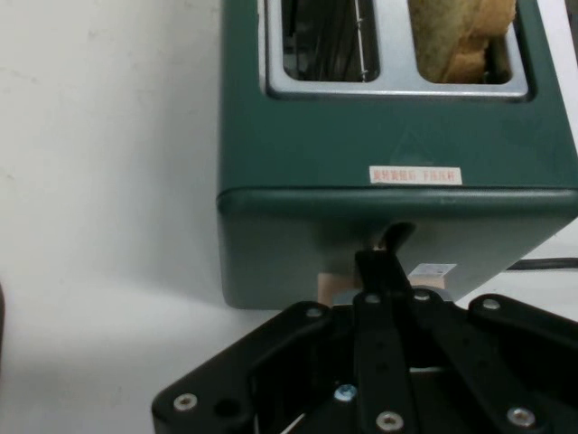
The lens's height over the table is 0.31 m.
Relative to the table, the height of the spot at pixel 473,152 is 0.16 m.
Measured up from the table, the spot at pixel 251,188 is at 0.16 m.
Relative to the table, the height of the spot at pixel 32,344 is 0.00 m.
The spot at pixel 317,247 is 0.12 m above the table.
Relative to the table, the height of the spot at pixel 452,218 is 0.15 m.
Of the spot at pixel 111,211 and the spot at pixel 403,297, the spot at pixel 403,297 is higher.
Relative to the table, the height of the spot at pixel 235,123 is 0.16 m.
